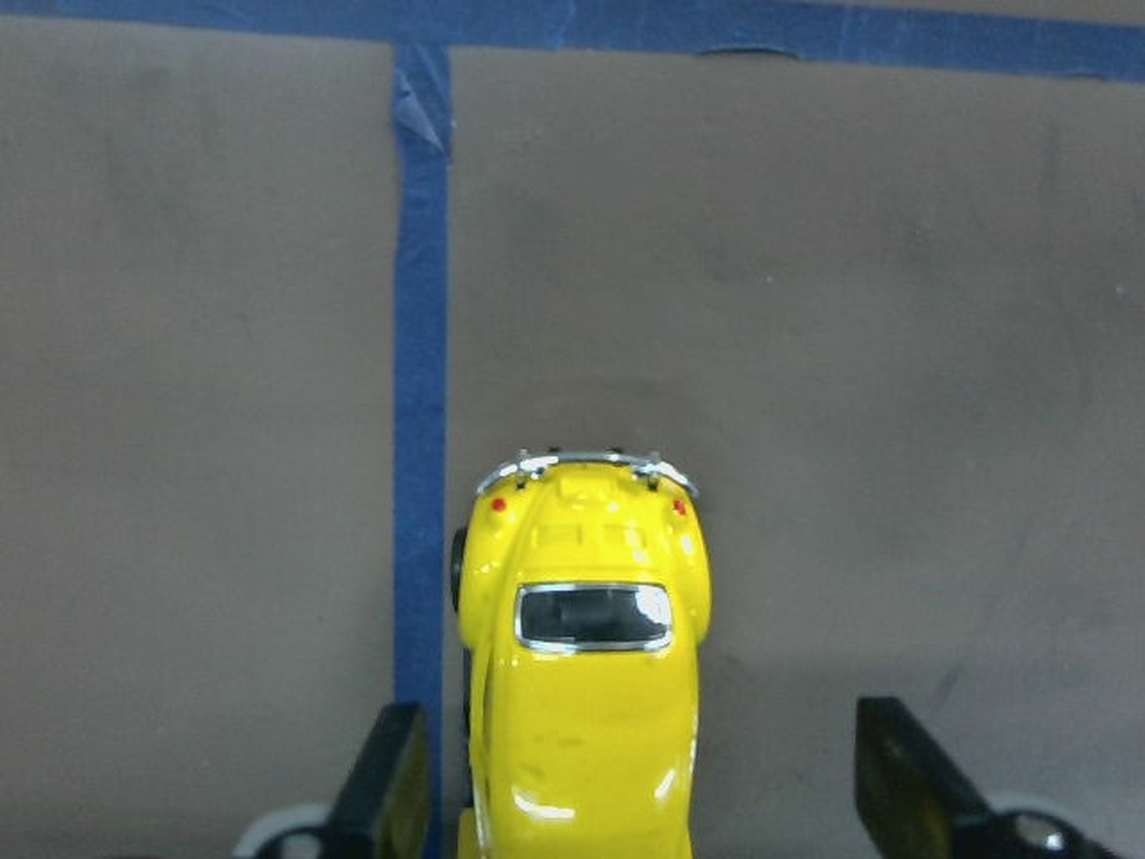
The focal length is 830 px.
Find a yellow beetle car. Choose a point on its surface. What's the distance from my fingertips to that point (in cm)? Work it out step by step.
Where the fingertips would meet: pixel (639, 735), depth ≈ 16.0 cm
Yellow beetle car: pixel (578, 564), depth ≈ 14.3 cm
Forward = object depth - fingertip depth = 14.3 - 16.0 = -1.7 cm
Right of the fingertips ≈ -1.2 cm
Down from the fingertips ≈ -3.6 cm
Straight-line distance = √(forward² + right² + down²) = √((-1.7)² + (-1.2)² + (-3.6)²) = 4.2 cm
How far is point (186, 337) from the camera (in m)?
0.157
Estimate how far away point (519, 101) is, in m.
0.152
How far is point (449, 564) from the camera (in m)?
0.166
